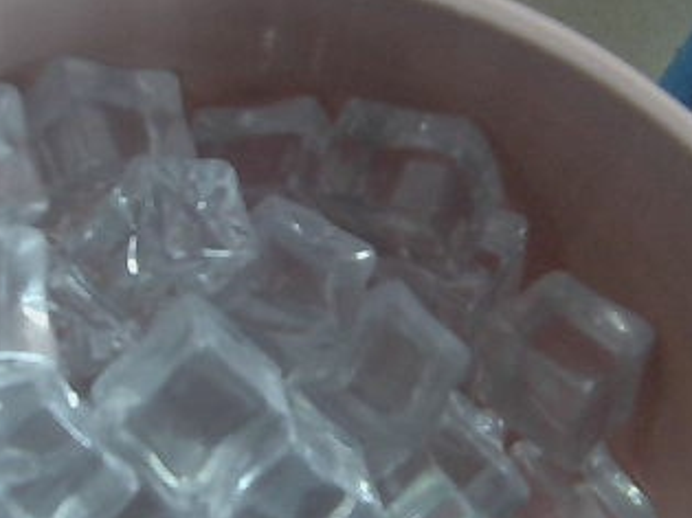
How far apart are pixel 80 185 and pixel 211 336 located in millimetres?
32

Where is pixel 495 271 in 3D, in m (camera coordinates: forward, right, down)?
(0.177, 0.025, 0.002)

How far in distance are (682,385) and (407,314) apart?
0.05m

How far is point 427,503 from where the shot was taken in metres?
0.17

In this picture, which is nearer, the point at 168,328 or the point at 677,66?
the point at 168,328

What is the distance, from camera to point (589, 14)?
218 mm

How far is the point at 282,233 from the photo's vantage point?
0.17m

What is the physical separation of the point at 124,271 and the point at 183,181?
17 mm

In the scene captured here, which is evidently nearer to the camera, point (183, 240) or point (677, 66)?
point (183, 240)

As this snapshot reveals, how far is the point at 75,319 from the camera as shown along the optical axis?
15.6cm

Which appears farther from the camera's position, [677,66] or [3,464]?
[677,66]

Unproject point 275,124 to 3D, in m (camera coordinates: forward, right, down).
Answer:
(0.171, -0.012, -0.023)

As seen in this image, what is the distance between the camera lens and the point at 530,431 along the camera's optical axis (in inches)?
7.24

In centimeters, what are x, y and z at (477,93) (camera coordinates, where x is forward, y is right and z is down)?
(14.5, 1.8, -2.3)

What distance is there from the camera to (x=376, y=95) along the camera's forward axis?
16.3 centimetres

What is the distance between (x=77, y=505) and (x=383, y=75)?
0.08m

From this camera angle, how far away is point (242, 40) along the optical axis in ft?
0.48

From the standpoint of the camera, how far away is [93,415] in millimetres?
157

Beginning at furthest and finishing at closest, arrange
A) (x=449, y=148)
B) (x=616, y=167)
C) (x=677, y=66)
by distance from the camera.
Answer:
1. (x=677, y=66)
2. (x=449, y=148)
3. (x=616, y=167)

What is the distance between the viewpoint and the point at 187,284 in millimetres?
161

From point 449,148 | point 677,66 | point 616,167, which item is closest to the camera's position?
point 616,167

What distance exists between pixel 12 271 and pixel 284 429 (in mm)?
49

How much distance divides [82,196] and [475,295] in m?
0.07
